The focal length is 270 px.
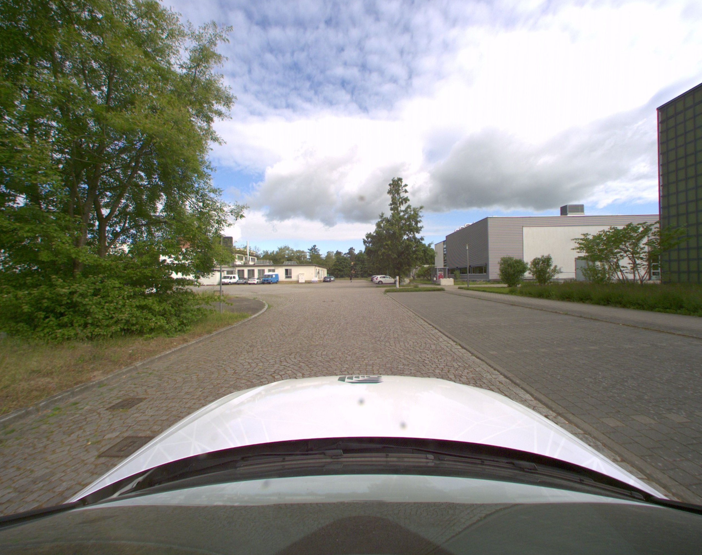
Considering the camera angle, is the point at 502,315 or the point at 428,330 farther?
the point at 502,315

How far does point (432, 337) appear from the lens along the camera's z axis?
6538 millimetres

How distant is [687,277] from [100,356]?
76.8ft

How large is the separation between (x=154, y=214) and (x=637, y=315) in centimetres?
1473

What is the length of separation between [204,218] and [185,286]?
3.71 m

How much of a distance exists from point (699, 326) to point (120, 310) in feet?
42.1

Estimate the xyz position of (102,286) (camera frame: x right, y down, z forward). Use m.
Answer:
(-5.29, 0.18, 5.84)

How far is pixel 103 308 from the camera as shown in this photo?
5417 millimetres

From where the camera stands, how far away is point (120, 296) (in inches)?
221

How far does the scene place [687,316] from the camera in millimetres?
7311

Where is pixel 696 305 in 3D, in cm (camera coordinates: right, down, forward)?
(1017, 80, 766)

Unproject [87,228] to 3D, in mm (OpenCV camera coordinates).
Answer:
(-5698, -1048, 5924)

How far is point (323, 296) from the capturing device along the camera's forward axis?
69.8ft

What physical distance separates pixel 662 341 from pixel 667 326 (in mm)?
1737

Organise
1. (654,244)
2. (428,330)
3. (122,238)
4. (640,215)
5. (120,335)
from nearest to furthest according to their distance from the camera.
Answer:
(120,335)
(428,330)
(122,238)
(654,244)
(640,215)

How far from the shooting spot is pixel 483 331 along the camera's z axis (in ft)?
22.3

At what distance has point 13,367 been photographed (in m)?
3.80

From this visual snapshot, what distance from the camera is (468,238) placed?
135ft

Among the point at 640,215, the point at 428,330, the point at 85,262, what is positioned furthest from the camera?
the point at 640,215

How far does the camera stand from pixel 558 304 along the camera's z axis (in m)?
11.1

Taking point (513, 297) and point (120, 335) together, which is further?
point (513, 297)

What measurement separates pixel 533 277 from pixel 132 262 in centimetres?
2051

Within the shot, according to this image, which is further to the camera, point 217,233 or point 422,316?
point 422,316
